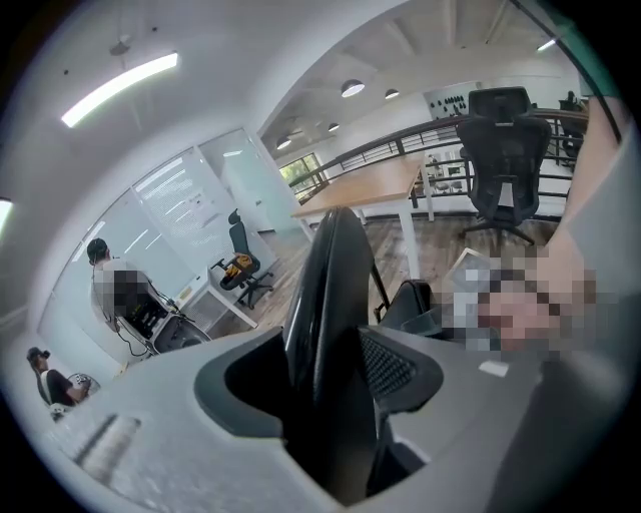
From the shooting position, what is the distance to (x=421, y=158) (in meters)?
0.960

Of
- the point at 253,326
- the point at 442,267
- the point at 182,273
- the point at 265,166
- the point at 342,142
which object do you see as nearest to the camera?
the point at 442,267

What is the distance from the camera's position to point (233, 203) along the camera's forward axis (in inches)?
86.74

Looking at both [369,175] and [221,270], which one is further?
[221,270]

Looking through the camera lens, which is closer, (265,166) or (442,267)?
(442,267)

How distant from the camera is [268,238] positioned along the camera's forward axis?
4309mm

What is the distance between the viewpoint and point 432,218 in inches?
57.53

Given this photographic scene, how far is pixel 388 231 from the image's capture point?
1.747m

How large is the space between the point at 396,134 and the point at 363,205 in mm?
1228

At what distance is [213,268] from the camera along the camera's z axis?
203.5 cm

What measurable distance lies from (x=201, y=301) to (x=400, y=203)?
9.270ft

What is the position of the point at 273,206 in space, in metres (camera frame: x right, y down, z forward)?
(-1.025, -1.023, 3.245)

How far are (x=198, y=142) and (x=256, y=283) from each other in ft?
8.047

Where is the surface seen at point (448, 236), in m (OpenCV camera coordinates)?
(1.243, -0.149, 1.204)

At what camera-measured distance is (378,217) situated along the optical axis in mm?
2059

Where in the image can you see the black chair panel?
(331, 292)

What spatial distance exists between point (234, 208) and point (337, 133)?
6186mm

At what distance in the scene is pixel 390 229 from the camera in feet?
5.776
